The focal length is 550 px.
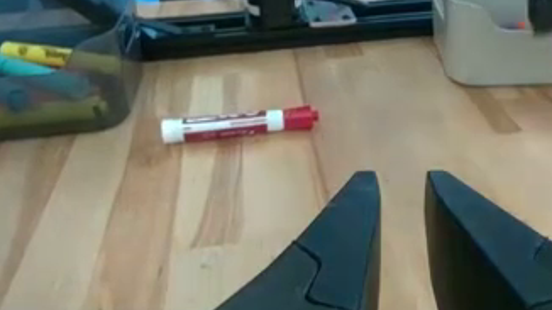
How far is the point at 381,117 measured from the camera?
45.1cm

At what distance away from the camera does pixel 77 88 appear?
448 millimetres

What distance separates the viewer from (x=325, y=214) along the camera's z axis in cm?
8.5

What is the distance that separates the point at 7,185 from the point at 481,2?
1.515 feet

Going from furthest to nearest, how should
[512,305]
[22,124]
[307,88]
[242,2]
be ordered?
[242,2]
[307,88]
[22,124]
[512,305]

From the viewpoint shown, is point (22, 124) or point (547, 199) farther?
point (22, 124)

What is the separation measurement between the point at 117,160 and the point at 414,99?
0.809ft

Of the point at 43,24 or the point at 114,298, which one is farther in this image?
the point at 43,24

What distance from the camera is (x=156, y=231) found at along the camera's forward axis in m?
0.37

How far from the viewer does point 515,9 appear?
559mm

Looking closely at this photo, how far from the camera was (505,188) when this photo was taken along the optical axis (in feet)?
1.19

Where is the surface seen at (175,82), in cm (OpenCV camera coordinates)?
(-9.3, -7.0, 53.8)

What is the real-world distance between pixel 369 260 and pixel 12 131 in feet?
1.48

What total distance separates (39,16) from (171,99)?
157 millimetres

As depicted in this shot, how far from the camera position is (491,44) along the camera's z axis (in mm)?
454

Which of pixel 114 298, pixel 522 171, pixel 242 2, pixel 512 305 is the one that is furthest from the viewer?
pixel 242 2

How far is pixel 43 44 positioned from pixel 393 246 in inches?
15.84

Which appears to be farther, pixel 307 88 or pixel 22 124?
pixel 307 88

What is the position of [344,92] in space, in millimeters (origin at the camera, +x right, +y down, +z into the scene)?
(63, -57, 493)

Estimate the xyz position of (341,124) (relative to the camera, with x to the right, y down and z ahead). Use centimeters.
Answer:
(5.4, -2.5, 45.0)

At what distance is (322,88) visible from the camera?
503mm

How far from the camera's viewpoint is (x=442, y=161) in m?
0.39

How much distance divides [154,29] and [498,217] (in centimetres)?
53.8
